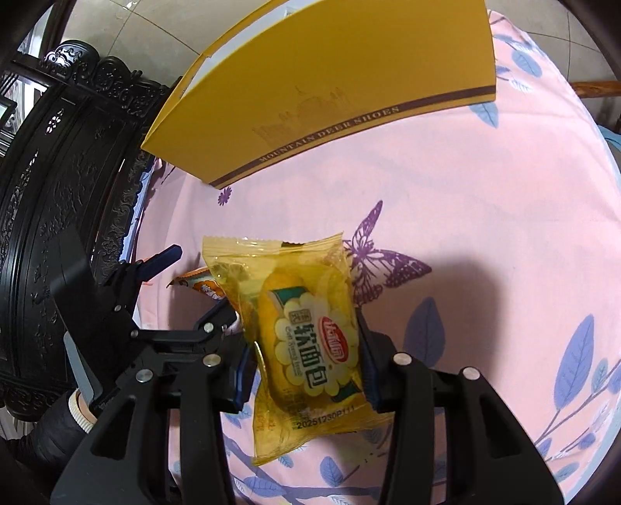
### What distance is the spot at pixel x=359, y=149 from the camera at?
18.5 cm

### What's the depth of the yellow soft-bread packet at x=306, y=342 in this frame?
9.5 cm

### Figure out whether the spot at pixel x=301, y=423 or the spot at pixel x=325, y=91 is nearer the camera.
The spot at pixel x=301, y=423

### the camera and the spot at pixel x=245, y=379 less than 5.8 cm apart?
Nope

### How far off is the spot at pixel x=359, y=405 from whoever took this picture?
9.4 cm

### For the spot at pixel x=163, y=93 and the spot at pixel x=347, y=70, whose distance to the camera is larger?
The spot at pixel x=163, y=93

